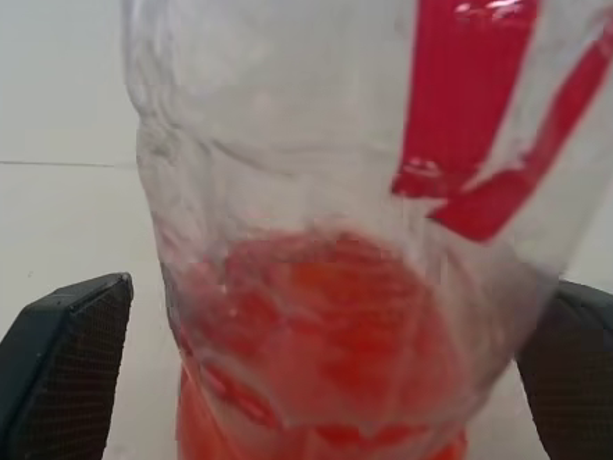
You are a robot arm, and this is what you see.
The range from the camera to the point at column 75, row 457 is 7 cm.
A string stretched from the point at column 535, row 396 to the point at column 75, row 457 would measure 7 cm.
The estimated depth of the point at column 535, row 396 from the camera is 9 cm.
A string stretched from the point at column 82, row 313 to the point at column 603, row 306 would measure 7 cm.
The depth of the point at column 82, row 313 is 8 cm.
